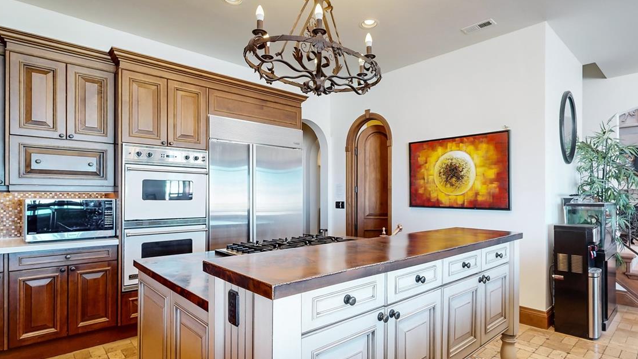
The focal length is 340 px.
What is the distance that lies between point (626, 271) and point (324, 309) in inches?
185

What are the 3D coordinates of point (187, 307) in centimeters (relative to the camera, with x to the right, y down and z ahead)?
(-54, 53, 140)

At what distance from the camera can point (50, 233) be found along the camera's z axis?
2.75 m

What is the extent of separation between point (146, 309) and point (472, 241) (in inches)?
70.1

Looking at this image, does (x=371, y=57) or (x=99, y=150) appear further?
(x=99, y=150)

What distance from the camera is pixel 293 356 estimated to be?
100cm

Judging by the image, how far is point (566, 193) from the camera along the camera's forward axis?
3.65 metres

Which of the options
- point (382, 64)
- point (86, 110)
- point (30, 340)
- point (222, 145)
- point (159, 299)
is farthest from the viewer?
point (382, 64)

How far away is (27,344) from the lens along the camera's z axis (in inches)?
103

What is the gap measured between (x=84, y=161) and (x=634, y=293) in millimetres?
6069

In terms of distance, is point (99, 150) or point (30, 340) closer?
point (30, 340)

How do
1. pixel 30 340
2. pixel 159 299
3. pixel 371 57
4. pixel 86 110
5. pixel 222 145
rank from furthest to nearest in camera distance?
pixel 222 145 > pixel 86 110 > pixel 30 340 > pixel 371 57 > pixel 159 299

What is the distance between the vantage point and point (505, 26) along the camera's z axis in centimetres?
332

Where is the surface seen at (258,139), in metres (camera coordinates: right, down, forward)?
(-0.69, -0.46, 3.95)

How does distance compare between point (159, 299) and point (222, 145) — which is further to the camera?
point (222, 145)

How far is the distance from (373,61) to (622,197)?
3.36 metres

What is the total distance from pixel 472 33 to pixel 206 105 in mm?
2856

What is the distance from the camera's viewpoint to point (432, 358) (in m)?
1.52

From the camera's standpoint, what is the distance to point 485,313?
185 cm

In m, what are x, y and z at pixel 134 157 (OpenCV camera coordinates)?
(-1.65, -0.19, 3.14)

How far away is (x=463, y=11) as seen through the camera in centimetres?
308

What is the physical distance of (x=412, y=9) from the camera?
3.07m

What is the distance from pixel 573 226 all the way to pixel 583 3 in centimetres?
196
